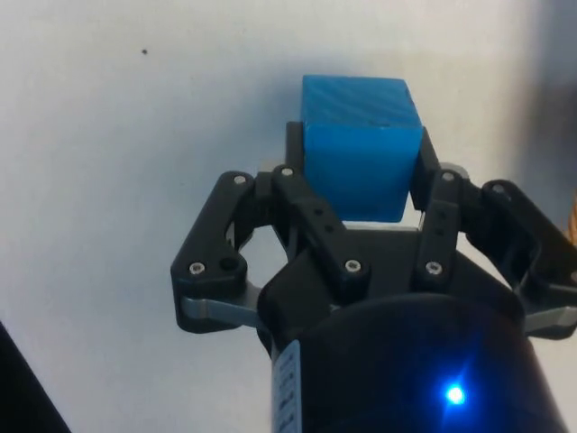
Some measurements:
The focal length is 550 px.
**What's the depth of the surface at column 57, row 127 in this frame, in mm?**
roughly 330 millimeters

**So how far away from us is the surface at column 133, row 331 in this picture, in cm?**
roughly 44.4 centimeters

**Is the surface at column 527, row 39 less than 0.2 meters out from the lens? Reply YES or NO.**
NO

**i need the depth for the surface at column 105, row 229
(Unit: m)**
roughly 0.379 meters

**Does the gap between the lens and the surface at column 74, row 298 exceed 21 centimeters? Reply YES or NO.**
YES

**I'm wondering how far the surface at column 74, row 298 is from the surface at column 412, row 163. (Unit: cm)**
roughly 31.0 centimeters

